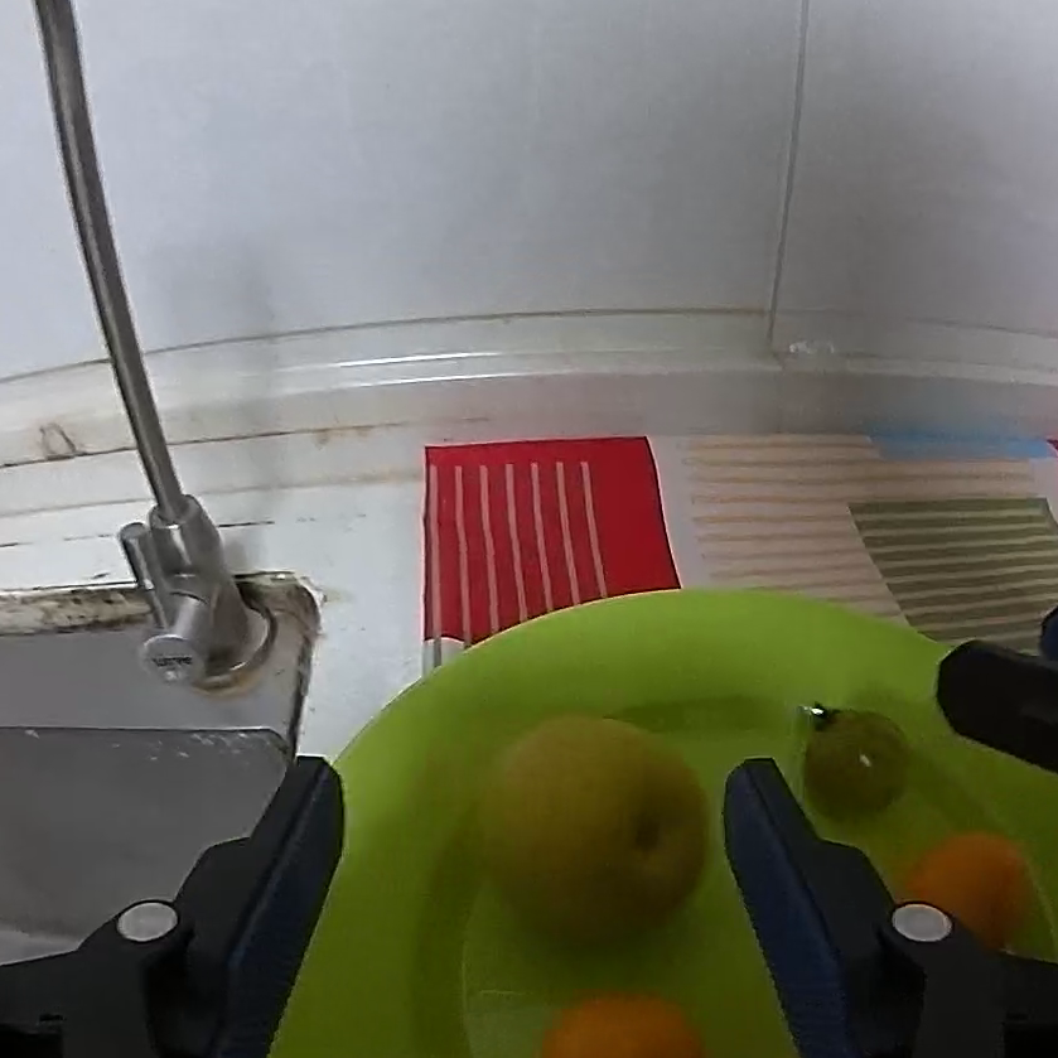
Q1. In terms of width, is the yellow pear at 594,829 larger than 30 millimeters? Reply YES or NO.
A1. YES

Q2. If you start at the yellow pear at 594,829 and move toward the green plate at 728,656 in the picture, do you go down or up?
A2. up

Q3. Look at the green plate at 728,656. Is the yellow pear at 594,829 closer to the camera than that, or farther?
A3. closer

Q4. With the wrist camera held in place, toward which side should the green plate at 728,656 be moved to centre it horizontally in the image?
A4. left

